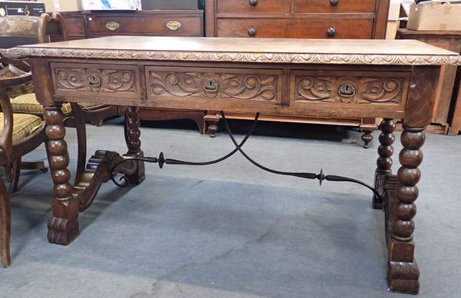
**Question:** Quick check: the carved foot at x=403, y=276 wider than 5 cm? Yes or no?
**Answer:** yes

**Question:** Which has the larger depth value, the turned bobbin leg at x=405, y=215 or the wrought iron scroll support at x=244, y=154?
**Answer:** the wrought iron scroll support

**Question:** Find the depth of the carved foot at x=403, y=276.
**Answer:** about 191.9 cm

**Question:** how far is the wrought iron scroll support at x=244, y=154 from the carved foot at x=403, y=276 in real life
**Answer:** about 77.4 cm

